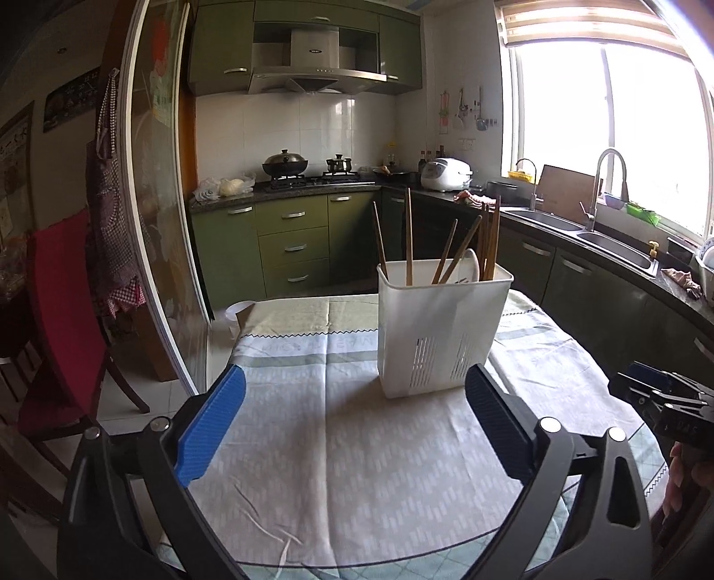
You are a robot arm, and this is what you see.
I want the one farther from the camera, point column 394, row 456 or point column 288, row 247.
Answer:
Point column 288, row 247
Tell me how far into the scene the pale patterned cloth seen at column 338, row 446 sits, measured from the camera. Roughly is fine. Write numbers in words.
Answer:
Twenty-six centimetres
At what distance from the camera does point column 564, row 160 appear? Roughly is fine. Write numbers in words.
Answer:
One hundred twelve centimetres
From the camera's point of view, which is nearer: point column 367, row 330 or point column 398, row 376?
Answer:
Point column 398, row 376
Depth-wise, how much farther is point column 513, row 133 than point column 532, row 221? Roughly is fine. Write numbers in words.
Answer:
Forty-five centimetres
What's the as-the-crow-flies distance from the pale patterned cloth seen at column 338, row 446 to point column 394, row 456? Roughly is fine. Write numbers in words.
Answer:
Six centimetres
